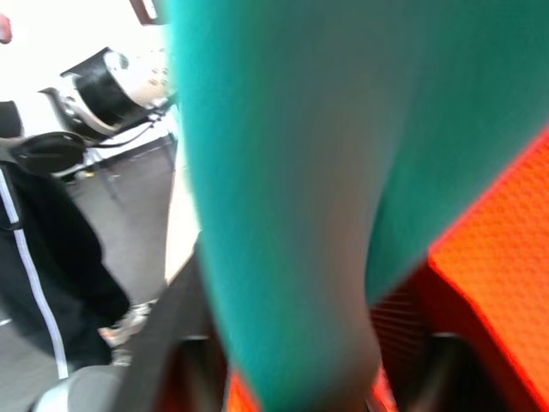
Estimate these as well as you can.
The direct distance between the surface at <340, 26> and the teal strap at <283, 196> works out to 3 centimetres.
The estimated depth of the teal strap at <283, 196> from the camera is 6 centimetres.
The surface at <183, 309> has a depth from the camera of 6 centimetres.
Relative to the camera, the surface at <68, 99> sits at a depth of 28 centimetres.
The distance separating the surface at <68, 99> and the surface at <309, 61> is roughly 30 centimetres.
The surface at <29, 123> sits 27 centimetres from the camera.
